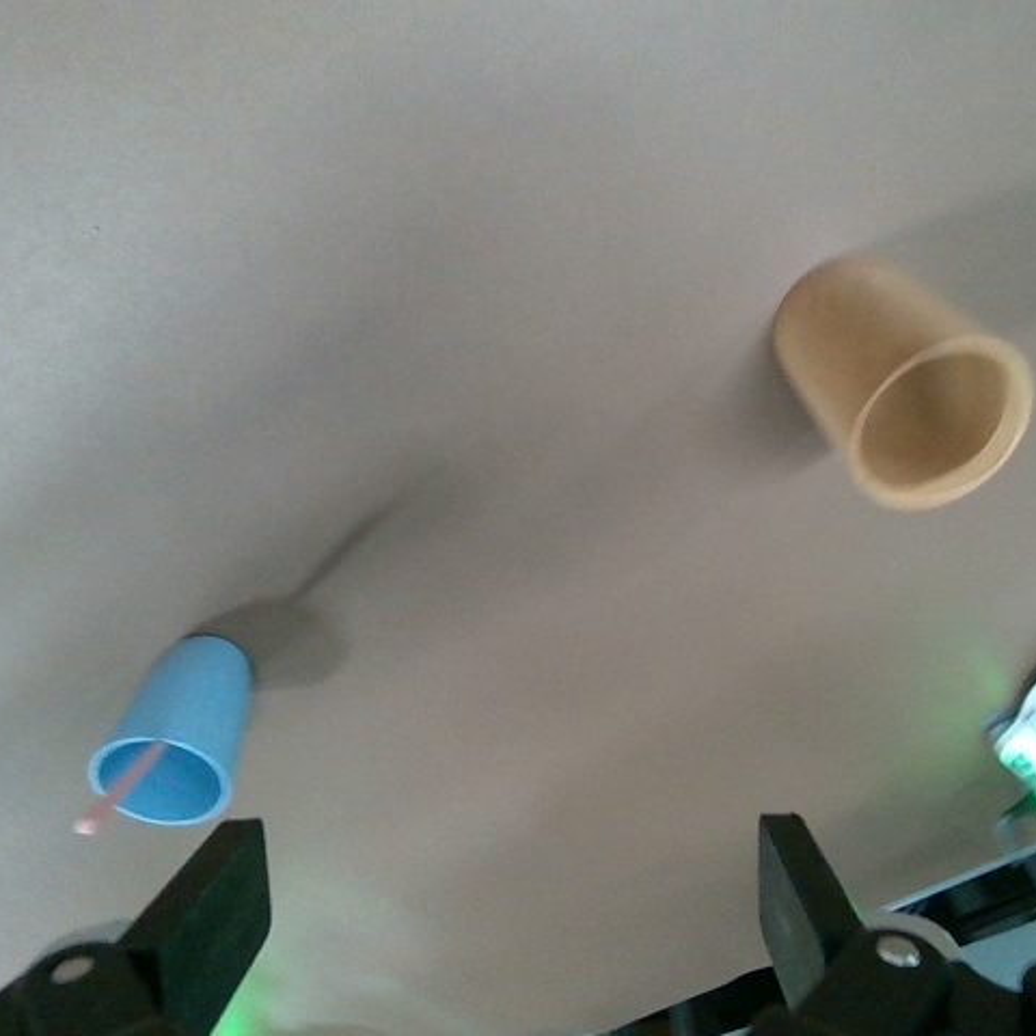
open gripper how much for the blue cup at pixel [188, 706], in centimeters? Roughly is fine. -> Around 8 cm
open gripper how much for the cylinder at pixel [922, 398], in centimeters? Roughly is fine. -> Around 9 cm
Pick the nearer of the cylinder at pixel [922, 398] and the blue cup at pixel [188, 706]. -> The cylinder
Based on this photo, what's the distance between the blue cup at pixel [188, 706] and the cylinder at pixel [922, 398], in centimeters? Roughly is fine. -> Around 45 cm
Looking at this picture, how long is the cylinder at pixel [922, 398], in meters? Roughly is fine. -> Around 0.14 m
